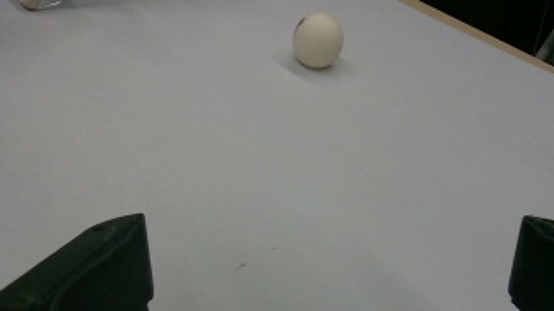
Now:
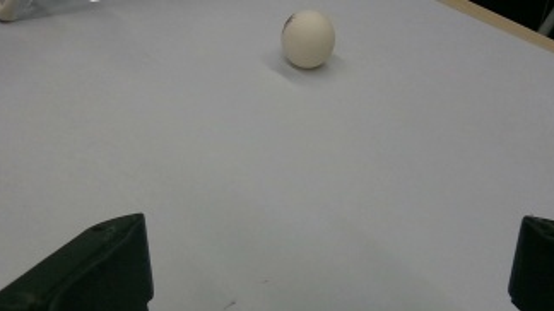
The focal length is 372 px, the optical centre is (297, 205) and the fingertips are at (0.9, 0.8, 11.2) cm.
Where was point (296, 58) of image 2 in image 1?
[306, 59]
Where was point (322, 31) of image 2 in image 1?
[332, 34]
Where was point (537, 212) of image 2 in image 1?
[538, 213]
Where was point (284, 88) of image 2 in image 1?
[294, 86]
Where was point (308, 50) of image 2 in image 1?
[318, 51]
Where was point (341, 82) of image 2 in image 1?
[348, 84]
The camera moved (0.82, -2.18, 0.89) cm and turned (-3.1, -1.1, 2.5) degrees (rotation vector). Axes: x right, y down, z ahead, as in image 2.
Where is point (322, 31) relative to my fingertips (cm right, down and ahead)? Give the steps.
Match in image 1: (332, 34)
Lens distortion: small
With the camera's turn undone = (332, 34) rotated by (3.1, 1.1, -2.5) degrees = (332, 7)
Parallax in y = 7 − 31 = -24 px
Pixels from centre = 7 − 205 = -198 px
Depth = (focal length × move down − pixels from centre × move ahead) / parallax = (372 × (-2.18) − (-198) × 0.89) / (-24) = (-810.96 − (-176.22)) / (-24) = -634.74 / (-24) = 26.4 cm
Right of the camera = (x − centre x) × depth / focal length = (322 − 297) × 26.4 / 372 = 1.8 cm
Down from the camera = (y − centre y) × depth / focal length = (31 − 205) × 26.4 / 372 = -12.3 cm
Offset = (right, down, depth) − fingertips = (1.8, -12.3, 26.4) − (0.9, 0.8, 11.2) = (0.9, -13.1, 15.2) cm
Is that point where the fingertips would close? no
